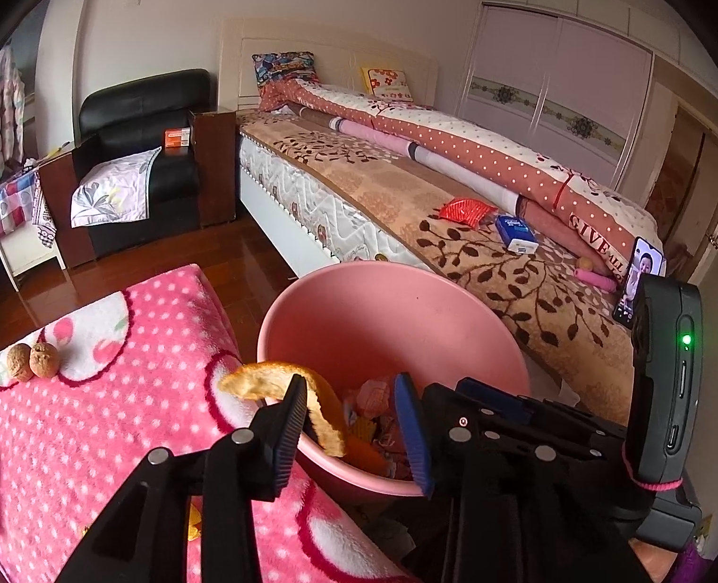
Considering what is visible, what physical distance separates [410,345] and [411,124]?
62.1cm

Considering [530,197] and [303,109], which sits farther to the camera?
[303,109]

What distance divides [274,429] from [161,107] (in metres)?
1.760

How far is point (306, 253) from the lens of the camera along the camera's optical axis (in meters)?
0.817

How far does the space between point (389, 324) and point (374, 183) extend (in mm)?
341

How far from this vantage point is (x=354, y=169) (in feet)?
2.017

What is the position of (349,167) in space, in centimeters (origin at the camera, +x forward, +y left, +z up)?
(62.3, 2.1, 28.4)

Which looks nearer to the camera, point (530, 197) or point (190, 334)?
point (190, 334)

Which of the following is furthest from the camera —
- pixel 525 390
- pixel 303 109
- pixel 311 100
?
pixel 303 109

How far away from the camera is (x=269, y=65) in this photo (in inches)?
48.93

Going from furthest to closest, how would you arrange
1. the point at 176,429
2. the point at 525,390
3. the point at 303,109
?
the point at 303,109 → the point at 525,390 → the point at 176,429

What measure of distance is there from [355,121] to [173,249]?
0.911 m

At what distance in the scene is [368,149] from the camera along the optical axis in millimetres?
759

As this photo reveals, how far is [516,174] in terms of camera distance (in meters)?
0.479

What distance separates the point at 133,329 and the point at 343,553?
0.819 ft

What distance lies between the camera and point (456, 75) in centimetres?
212.6

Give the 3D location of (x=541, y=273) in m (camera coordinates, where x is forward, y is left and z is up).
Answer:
(0.392, -0.285, 0.033)

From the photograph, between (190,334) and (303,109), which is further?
(303,109)

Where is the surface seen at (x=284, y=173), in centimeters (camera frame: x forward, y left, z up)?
(80.9, 22.3, 35.7)

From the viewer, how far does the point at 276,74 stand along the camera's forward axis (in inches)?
50.18

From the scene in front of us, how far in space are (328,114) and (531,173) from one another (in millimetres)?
850

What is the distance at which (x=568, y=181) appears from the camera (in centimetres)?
40.8

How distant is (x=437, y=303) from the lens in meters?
0.309
